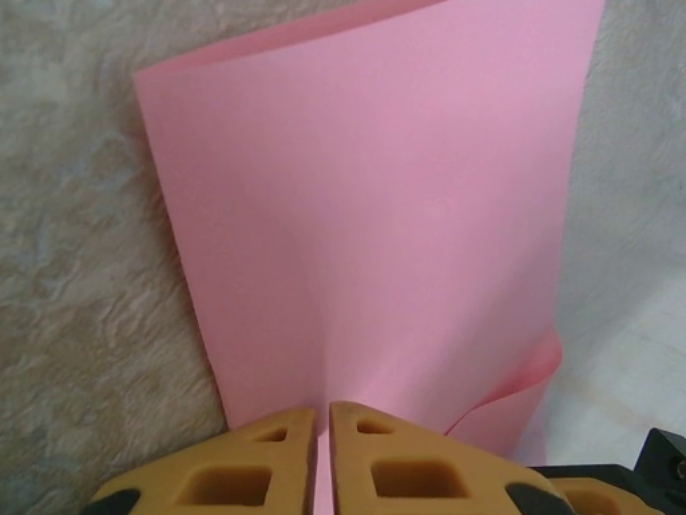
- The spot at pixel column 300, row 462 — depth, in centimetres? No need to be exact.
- About 7 cm.
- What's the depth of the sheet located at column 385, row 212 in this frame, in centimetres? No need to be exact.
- Maybe 9 cm.
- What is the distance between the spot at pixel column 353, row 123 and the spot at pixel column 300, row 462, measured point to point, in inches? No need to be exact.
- I'd say 2 in.
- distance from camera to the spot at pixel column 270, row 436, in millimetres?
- About 81 mm.
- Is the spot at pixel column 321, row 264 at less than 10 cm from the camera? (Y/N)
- Y.
